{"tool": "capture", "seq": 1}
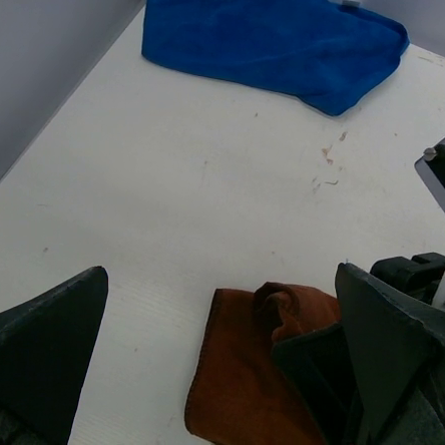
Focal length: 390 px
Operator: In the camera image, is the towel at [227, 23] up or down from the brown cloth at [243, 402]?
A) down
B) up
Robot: B
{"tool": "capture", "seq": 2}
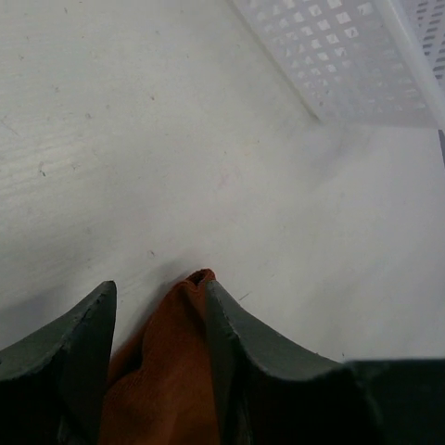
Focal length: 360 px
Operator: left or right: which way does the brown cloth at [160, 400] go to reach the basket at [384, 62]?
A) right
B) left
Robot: A
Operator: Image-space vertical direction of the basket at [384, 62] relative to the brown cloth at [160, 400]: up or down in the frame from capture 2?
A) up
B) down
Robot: A
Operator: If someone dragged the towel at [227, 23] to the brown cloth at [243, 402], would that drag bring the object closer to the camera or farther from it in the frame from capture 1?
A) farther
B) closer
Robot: B
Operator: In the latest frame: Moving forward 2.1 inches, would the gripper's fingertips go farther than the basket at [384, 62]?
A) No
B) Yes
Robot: A
